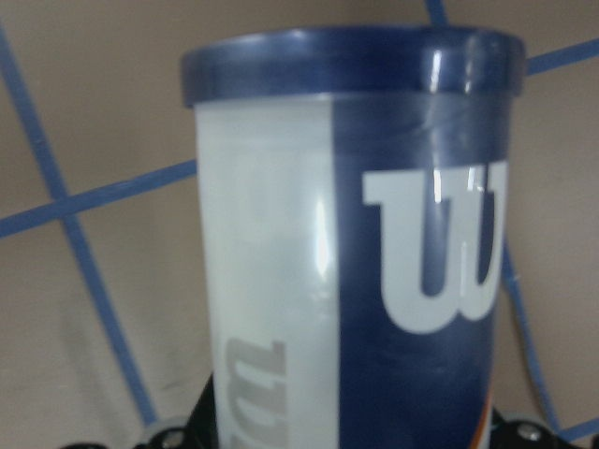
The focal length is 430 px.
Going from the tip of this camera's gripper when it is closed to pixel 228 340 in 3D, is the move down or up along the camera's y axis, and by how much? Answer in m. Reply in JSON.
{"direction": "up", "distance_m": 0.025}

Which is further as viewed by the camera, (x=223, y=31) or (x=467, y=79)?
(x=223, y=31)

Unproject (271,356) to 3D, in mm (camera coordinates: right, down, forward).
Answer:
(-7, 34, 112)

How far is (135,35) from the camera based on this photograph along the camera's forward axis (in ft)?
0.778

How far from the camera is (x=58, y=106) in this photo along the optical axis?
0.238m

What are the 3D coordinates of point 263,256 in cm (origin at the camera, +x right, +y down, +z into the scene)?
(-0.9, 0.8, 11.1)

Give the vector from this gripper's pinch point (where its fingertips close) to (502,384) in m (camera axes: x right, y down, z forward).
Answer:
(0.120, 0.047, 0.124)

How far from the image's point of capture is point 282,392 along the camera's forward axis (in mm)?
112

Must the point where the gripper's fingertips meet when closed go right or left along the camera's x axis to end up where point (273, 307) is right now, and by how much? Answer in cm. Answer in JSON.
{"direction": "left", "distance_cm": 1.9}

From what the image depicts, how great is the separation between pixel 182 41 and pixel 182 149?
2.31 inches

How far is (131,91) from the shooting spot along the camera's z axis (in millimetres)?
241

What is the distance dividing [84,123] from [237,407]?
7.53 inches

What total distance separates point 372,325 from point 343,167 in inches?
1.58

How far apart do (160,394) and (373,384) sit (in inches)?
7.76

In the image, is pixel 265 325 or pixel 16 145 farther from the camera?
pixel 16 145

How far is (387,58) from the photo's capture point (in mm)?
99

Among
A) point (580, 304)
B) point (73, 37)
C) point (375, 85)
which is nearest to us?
point (375, 85)

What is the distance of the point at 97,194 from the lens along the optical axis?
247 mm

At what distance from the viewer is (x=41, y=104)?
0.238 metres

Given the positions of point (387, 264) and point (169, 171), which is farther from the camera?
point (169, 171)

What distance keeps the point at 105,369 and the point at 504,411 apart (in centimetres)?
25.7

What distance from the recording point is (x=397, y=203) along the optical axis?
110 mm

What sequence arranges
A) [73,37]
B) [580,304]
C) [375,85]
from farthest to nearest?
[580,304] → [73,37] → [375,85]

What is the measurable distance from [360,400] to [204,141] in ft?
0.285

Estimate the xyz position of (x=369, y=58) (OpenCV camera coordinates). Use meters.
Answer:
(0.015, -0.038, 0.098)

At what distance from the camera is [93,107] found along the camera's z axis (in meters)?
0.240

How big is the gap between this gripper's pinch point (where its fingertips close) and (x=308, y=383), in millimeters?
54
